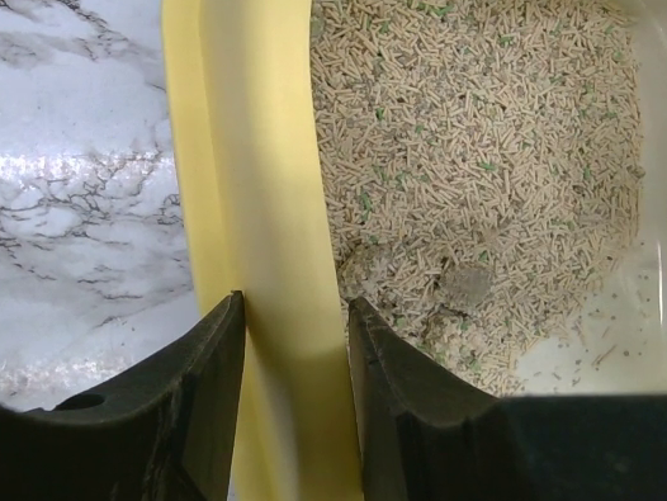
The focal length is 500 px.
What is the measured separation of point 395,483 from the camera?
6.3cm

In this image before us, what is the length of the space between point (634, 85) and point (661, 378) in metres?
0.167

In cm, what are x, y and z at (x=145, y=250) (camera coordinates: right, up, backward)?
(-9.0, 0.0, -23.4)

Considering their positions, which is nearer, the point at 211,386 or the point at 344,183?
the point at 211,386

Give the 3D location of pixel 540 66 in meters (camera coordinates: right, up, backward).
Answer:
(0.105, 0.093, -0.253)

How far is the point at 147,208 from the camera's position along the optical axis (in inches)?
9.19

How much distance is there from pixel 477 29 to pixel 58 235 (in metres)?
0.220

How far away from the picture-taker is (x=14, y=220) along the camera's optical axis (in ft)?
0.722

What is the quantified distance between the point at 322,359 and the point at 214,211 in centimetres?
6.7

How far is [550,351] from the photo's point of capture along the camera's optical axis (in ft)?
0.920

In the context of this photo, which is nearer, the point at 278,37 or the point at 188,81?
the point at 278,37

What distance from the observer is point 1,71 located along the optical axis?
8.47 inches

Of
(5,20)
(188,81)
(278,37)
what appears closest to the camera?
(278,37)

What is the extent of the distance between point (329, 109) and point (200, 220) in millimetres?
90

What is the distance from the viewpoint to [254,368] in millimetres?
143

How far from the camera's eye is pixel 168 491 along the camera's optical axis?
7.3 centimetres

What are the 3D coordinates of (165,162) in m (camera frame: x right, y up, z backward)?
(-0.080, 0.042, -0.234)

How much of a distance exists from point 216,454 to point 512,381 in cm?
21.2

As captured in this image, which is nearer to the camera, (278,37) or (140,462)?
(140,462)

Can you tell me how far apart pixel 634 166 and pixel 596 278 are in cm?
6.7

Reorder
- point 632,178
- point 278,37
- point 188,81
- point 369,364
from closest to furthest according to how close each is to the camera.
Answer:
point 369,364 → point 278,37 → point 188,81 → point 632,178

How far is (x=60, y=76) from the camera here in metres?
0.221

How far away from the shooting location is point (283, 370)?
0.125 m
